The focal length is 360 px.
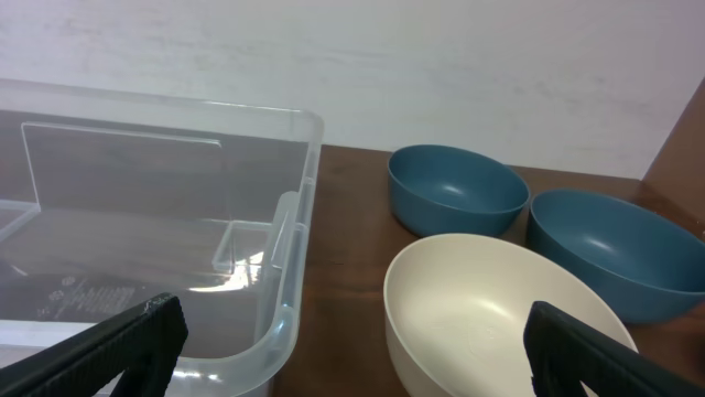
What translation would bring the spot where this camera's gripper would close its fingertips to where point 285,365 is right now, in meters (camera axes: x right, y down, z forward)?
(-0.047, 0.090, 0.168)

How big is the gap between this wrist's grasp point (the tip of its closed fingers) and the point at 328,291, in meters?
0.244

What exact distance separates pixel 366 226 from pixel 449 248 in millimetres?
136

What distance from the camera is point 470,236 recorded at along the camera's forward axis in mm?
315

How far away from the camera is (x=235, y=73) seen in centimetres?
54.0

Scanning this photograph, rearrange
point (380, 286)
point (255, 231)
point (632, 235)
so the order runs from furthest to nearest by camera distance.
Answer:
1. point (632, 235)
2. point (255, 231)
3. point (380, 286)

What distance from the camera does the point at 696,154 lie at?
1.849 feet

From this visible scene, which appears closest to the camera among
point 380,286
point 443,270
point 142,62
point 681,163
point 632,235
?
point 443,270

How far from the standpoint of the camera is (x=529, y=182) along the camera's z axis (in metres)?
0.592

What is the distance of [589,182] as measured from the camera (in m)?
0.618

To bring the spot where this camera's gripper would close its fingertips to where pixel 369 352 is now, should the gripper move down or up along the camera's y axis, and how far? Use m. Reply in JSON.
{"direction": "down", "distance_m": 0.088}

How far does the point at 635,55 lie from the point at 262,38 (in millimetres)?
567

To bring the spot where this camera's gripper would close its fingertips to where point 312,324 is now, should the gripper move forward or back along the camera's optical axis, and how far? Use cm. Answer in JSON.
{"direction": "forward", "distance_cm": 20.3}

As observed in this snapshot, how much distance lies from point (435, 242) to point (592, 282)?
144mm

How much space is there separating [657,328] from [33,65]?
2.836 feet

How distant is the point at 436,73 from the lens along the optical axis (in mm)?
553

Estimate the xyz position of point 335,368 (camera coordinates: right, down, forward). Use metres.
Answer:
(-0.010, 0.128, 0.266)

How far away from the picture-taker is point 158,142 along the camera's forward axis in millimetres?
358

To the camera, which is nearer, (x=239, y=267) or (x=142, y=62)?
(x=239, y=267)

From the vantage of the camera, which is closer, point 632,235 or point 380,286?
point 380,286

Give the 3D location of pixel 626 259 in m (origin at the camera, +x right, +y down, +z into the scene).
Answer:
(0.325, 0.073, 0.415)

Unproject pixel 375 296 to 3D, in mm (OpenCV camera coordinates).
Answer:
(24, 92, 334)

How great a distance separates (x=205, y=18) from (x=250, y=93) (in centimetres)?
11.7

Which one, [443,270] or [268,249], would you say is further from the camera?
[268,249]

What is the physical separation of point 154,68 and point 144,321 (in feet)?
1.852

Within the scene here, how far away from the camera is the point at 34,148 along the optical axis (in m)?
0.356

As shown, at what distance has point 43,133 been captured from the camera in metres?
0.351
